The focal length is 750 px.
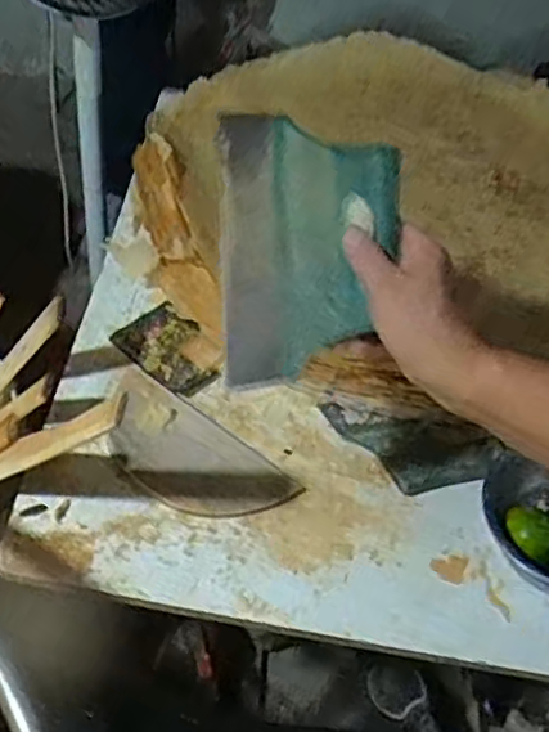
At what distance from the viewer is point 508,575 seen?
0.676 meters

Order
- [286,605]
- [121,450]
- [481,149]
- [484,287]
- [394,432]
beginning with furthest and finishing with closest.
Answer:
[481,149], [484,287], [394,432], [121,450], [286,605]

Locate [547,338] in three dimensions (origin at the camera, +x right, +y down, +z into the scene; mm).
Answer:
(306, -29, 877)

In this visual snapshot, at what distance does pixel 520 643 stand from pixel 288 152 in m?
0.447

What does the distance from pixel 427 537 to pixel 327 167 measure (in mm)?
356

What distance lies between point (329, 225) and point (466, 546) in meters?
0.338

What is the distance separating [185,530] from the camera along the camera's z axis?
661mm

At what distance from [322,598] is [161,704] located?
0.502 meters

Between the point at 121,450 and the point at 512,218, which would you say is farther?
the point at 512,218

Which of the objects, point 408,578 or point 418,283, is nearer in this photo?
point 418,283

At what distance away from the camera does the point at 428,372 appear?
18.91 inches

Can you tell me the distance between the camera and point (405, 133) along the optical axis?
1.113 metres

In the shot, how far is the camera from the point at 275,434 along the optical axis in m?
0.755

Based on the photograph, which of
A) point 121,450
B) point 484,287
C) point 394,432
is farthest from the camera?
point 484,287

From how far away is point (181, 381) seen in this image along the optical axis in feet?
2.550

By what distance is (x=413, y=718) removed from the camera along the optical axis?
1040 millimetres

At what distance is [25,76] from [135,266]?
1815 millimetres

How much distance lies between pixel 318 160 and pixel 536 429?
0.778 feet

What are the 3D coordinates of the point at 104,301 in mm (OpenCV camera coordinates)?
(-190, -72, 831)

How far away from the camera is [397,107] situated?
1085 mm

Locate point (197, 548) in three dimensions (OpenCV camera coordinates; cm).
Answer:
(-6.8, 16.2, 65.1)

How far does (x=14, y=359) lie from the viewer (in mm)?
728

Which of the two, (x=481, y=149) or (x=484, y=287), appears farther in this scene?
(x=481, y=149)
